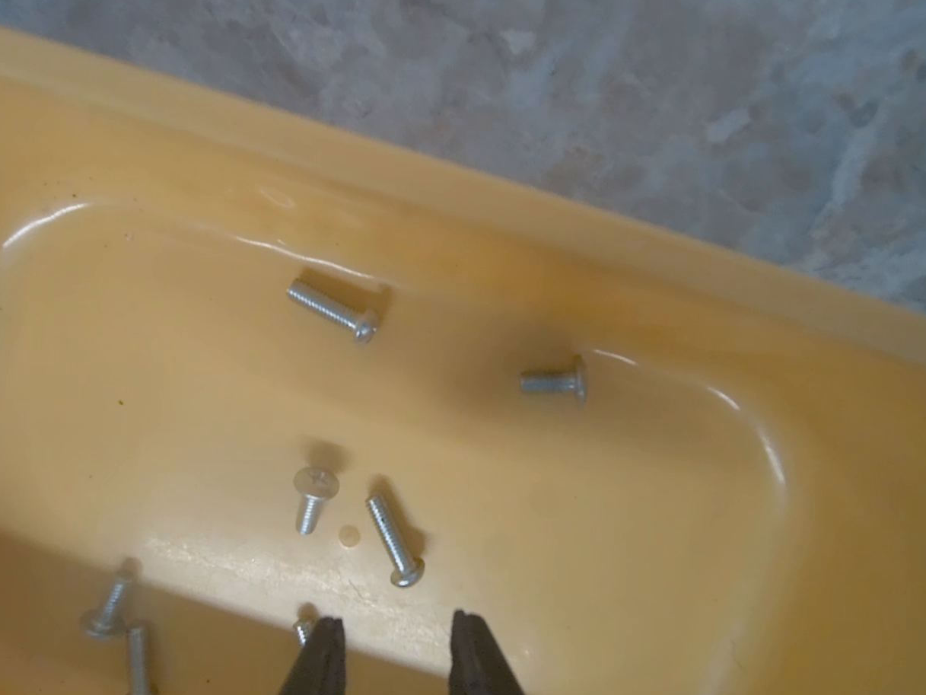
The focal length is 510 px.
Is the screw @ (406, 575) less than 20 mm from where the fingers end? Return a boolean.

False

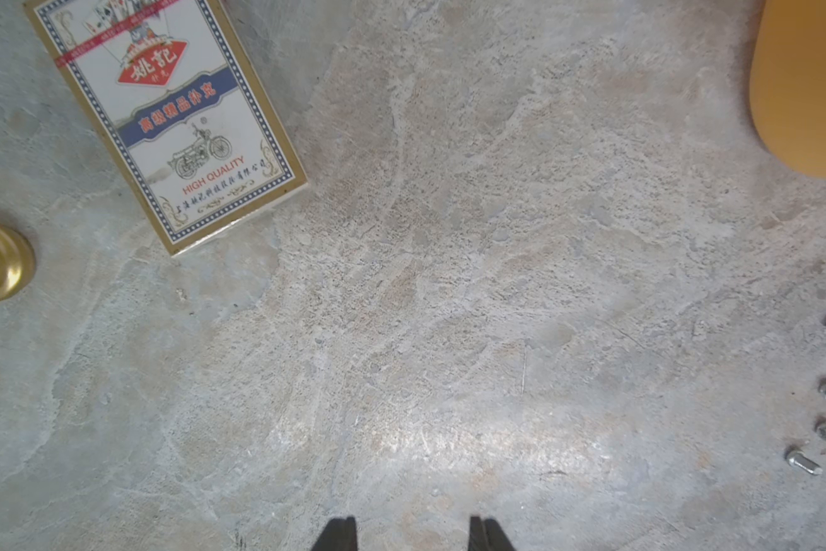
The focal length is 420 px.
Is the half-hidden screw @ (796, 457) less than 90 mm from where the fingers end? Return a boolean.

False

